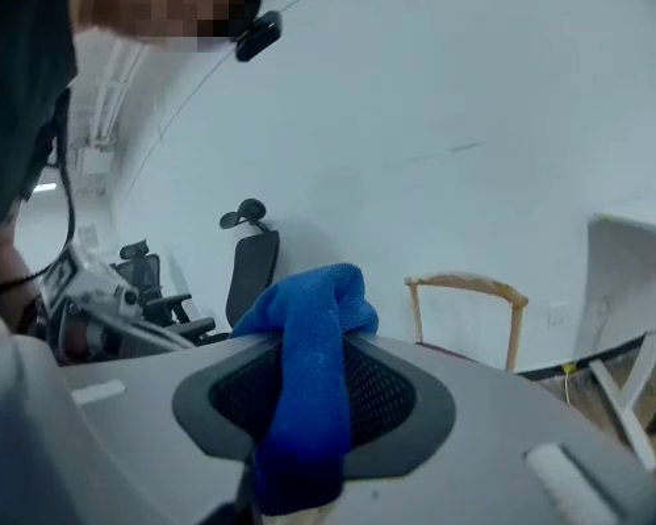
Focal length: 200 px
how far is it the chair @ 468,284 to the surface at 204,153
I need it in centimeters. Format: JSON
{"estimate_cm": 163.4}
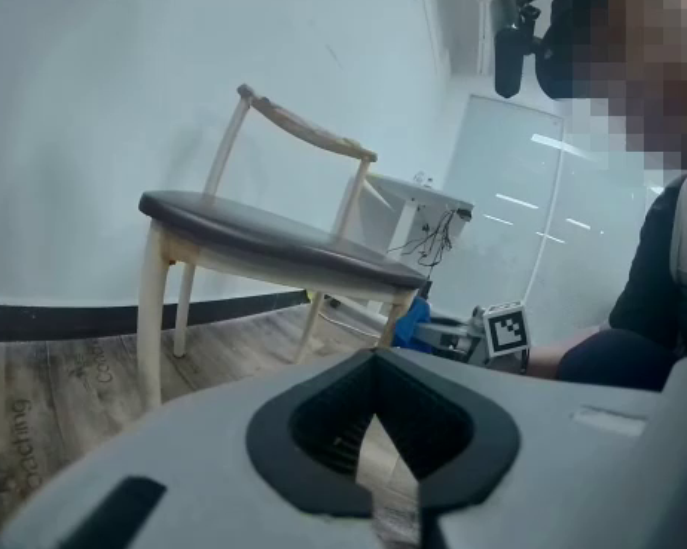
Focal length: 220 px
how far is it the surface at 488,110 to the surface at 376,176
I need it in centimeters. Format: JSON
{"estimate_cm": 192.0}
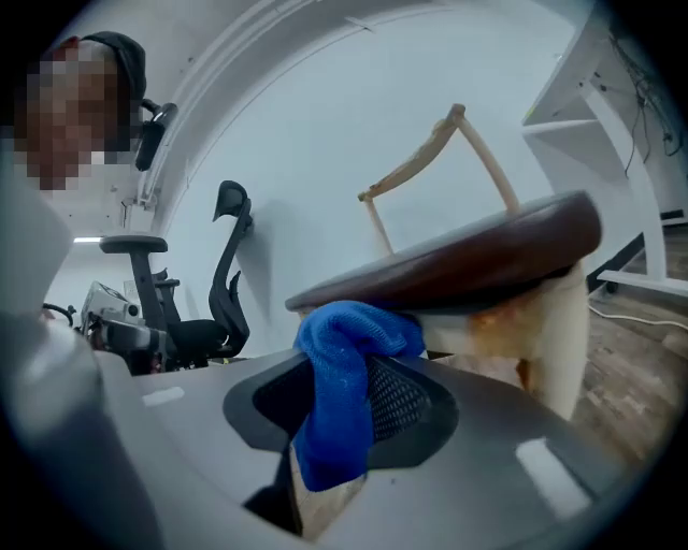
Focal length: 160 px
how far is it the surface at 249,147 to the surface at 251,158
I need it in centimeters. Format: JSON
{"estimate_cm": 11.6}
